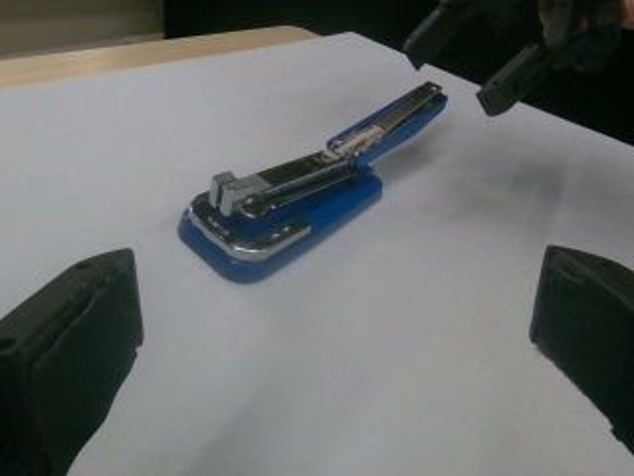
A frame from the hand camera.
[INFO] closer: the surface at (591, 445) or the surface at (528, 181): The surface at (591, 445)
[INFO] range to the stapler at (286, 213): 22.6 cm
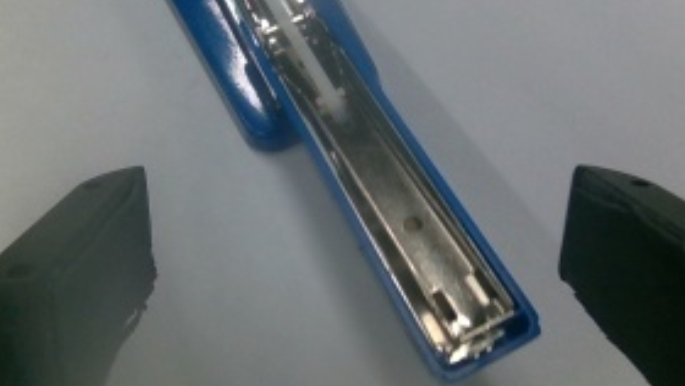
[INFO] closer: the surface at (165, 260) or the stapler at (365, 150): The stapler at (365, 150)
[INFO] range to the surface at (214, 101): 18.1 cm
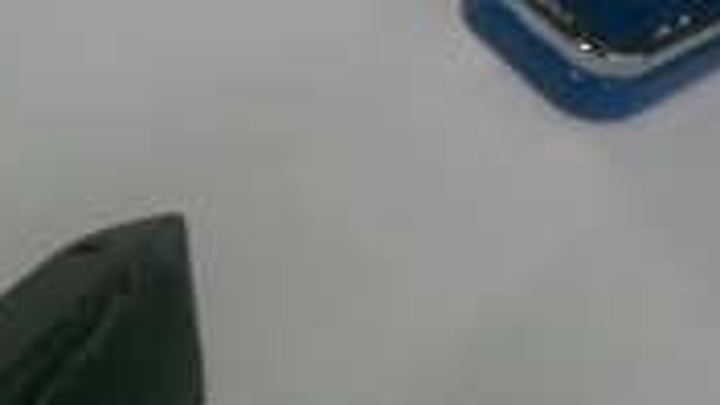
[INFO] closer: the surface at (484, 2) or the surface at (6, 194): The surface at (6, 194)
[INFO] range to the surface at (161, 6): 22.9 cm
